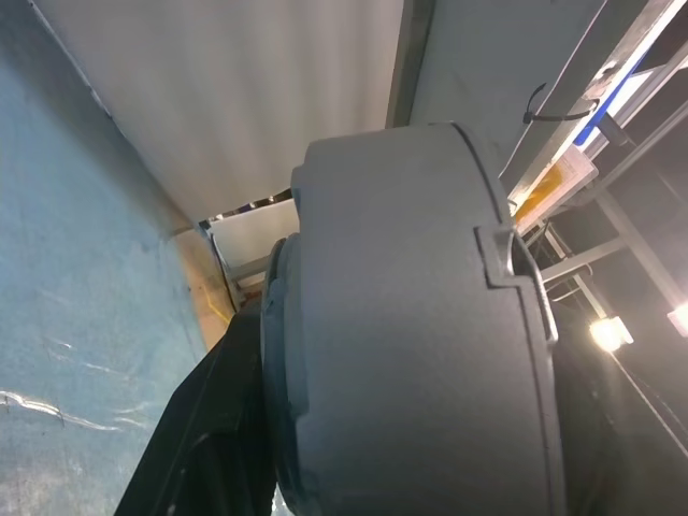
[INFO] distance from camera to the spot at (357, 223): 69 millimetres
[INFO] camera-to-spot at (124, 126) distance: 654 millimetres
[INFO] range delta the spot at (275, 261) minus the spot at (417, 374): 20 millimetres
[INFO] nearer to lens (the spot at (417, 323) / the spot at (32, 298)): The spot at (417, 323)
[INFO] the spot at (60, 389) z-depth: 226 millimetres
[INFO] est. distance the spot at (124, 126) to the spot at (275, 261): 702 millimetres
